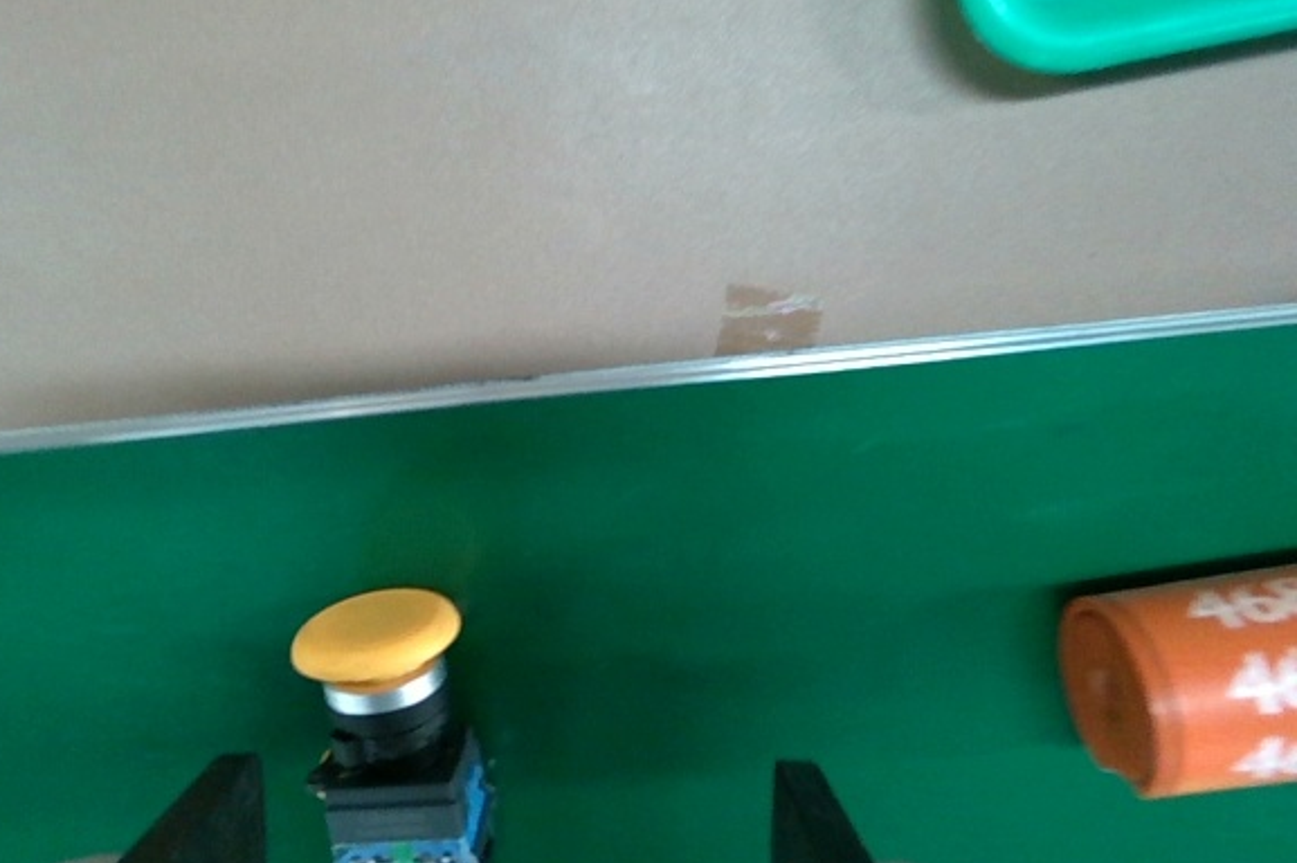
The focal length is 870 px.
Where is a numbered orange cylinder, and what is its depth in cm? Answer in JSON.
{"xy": [1187, 686], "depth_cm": 18.0}
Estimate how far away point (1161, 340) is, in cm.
19.2
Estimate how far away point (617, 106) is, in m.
0.252
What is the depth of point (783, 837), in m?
0.139
